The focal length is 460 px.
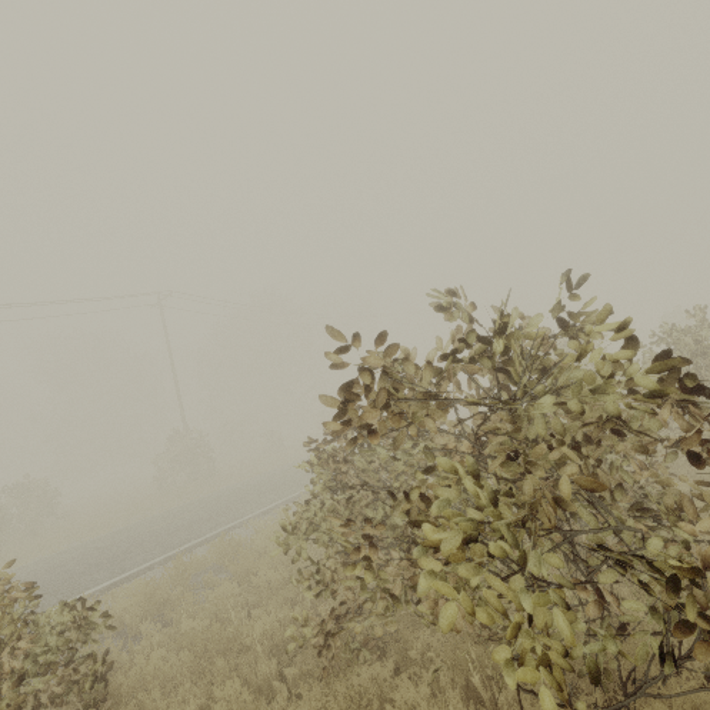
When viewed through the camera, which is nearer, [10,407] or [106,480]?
[106,480]

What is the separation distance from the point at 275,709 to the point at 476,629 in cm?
221

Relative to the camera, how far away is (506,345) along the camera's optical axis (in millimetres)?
3172

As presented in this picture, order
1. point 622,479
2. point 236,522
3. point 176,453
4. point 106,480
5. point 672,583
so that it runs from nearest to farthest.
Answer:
1. point 672,583
2. point 622,479
3. point 236,522
4. point 176,453
5. point 106,480

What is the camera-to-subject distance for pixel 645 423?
3272 millimetres

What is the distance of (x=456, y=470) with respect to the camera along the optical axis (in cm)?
263

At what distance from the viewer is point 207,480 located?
2763 cm

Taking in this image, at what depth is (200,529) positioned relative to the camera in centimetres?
1403

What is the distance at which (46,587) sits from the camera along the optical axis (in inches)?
453

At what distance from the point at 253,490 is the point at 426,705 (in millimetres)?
15277

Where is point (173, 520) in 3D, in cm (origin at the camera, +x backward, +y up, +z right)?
(-1618, -571, -628)

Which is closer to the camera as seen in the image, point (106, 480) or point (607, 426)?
point (607, 426)

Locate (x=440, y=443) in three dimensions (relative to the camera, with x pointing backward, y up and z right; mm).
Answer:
(-4294, -816, 792)

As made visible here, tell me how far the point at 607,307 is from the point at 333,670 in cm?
470

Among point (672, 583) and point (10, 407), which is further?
point (10, 407)

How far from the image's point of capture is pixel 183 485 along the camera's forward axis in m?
25.9

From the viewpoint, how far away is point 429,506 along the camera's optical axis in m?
3.56

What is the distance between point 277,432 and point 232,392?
14904 mm

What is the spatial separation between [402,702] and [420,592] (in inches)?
86.5

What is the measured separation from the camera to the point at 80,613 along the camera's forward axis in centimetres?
486

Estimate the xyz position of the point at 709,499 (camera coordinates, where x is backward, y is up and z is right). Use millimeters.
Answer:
(-3202, -984, 2425)

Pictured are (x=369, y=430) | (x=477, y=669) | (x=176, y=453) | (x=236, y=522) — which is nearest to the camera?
(x=369, y=430)
